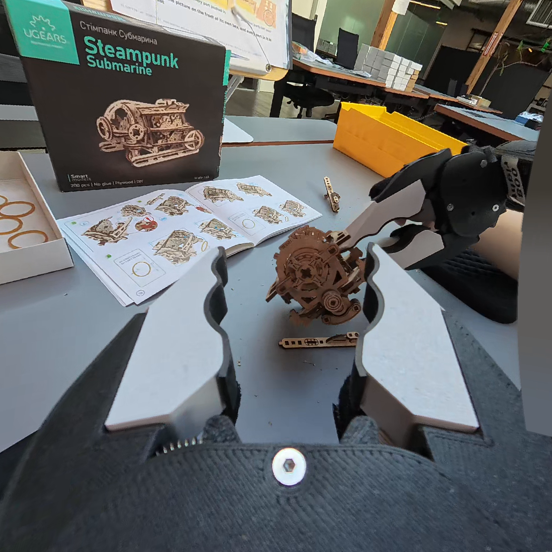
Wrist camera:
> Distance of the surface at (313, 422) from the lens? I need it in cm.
20.9 centimetres
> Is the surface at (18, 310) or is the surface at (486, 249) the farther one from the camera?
the surface at (486, 249)
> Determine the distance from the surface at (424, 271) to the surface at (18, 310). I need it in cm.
43.7 centimetres
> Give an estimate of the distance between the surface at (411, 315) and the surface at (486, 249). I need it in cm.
38.1 centimetres
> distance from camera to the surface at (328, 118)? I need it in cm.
381.9 centimetres
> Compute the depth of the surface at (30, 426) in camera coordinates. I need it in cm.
17.9 centimetres
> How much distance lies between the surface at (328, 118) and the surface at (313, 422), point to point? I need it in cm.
435.1 centimetres
